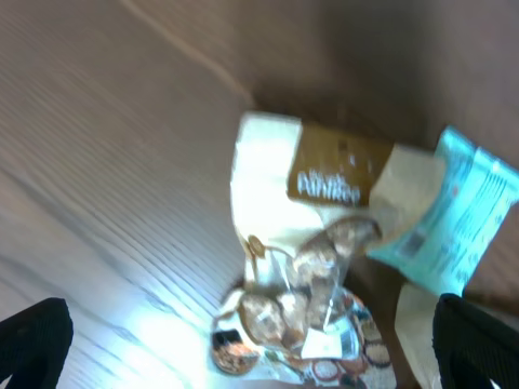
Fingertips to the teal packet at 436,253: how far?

10.3 inches

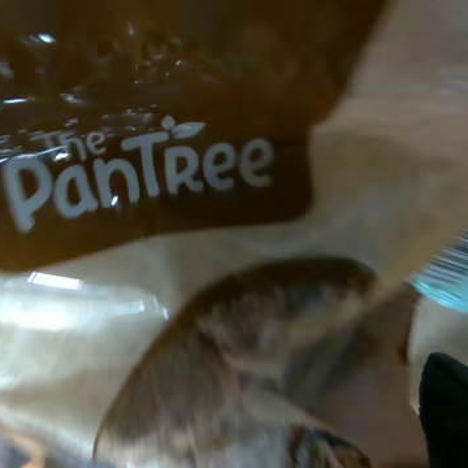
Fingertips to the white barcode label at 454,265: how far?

3.2 inches

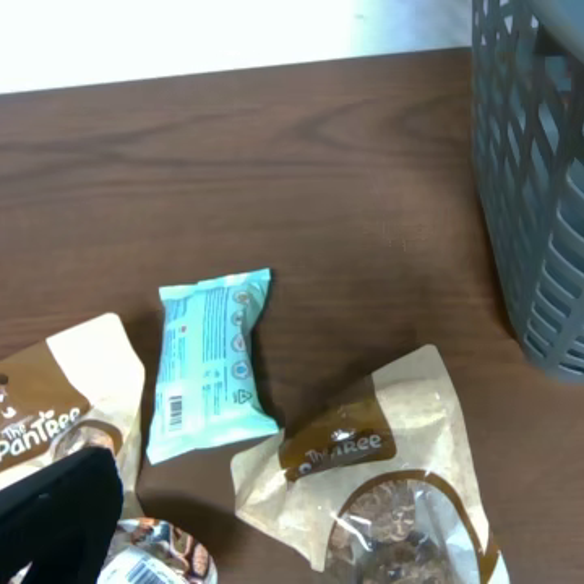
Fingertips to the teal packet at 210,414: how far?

10.4 inches

